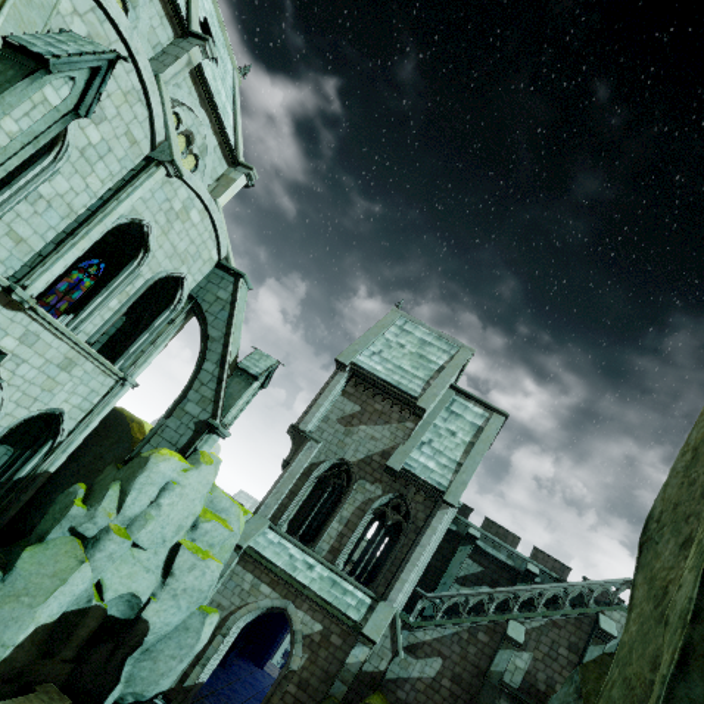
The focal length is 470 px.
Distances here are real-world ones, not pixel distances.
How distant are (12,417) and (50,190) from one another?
7.43m

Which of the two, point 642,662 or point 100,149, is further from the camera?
point 100,149

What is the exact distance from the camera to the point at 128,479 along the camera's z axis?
624 inches

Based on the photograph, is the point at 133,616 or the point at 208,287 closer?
the point at 133,616

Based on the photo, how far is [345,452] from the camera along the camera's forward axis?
74.5 ft

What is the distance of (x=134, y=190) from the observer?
1617cm

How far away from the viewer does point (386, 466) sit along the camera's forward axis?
21.6m

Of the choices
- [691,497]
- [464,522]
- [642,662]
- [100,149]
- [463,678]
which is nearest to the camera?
[642,662]

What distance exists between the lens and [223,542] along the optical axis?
59.4 feet

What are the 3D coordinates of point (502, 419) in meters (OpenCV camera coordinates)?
(8.26, 3.71, 24.78)

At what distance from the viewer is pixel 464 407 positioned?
25.2 metres

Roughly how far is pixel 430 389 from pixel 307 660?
13199 millimetres

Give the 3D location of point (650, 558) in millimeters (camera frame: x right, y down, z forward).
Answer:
(3393, 2356, 4875)

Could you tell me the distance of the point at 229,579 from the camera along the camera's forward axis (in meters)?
19.8

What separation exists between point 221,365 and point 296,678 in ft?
41.7

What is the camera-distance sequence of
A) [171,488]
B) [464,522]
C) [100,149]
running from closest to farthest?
1. [100,149]
2. [171,488]
3. [464,522]

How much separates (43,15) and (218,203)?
1286 centimetres

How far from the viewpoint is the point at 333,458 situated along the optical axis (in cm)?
2248

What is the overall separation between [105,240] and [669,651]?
83.3 feet

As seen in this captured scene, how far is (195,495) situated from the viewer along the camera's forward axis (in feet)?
56.6

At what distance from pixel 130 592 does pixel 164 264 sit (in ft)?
38.9

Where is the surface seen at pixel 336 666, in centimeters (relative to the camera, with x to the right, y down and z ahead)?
(-61, 1255, 1778)

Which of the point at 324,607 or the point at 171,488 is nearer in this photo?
the point at 171,488
